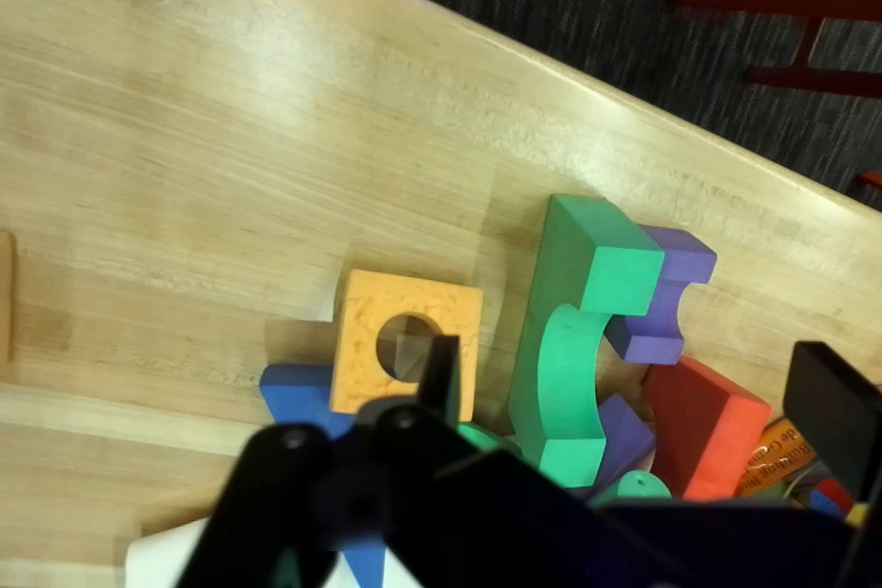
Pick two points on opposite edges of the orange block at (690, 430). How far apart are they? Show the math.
Actual span ≈ 6.4 cm
Edges: (654, 413), (749, 458)
Span in the image = √((749 - 654)² + (458 - 413)²) = 105 px
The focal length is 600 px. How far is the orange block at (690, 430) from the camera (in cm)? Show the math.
Distance from the camera = focal length × actual span / span in the image = 600 × 6.4 / 105 = 36.6 cm
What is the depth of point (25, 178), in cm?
28.3
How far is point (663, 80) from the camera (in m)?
1.30
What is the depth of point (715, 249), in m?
0.39
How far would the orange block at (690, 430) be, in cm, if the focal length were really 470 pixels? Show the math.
Distance from the camera = focal length × actual span / span in the image = 470 × 6.4 / 105 = 28.6 cm
